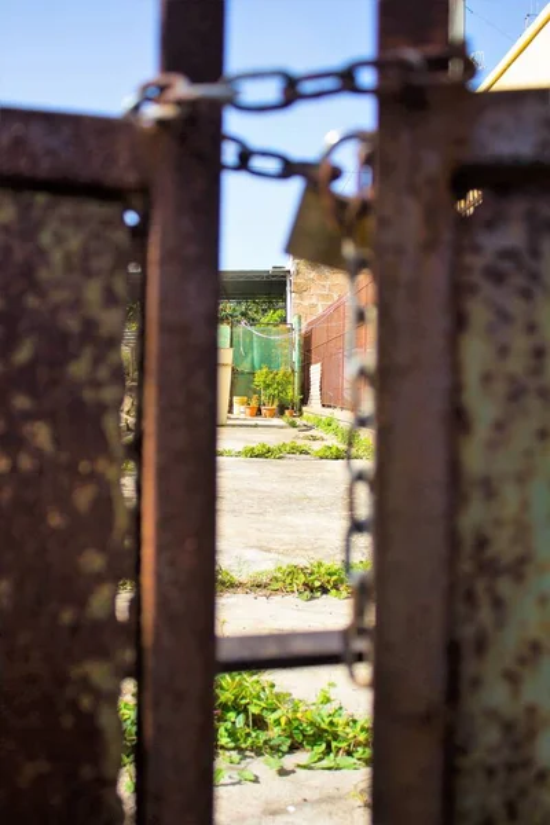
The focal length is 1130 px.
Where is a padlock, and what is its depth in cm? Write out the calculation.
Location: (330, 227)
Edges: (290, 234), (373, 220)
Apparent size = sqrt((373 - 290)^2 + (234 - 220)^2) = 84 px
Physical size ≈ 5.4 cm
Depth = focal length * physical size / apparent size = 1130 * 5.4 / 84 = 72.6 cm
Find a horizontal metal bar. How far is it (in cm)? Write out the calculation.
Location: (281, 651)
Edges: (217, 655), (358, 653)
Apparent size = sqrt((358 - 217)^2 + (655 - 653)^2) = 141 px
Physical size ≈ 10.3 cm
Depth = focal length * physical size / apparent size = 1130 * 10.3 / 141 = 82.5 cm
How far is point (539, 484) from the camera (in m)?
0.730
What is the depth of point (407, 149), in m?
0.704
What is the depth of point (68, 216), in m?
0.719
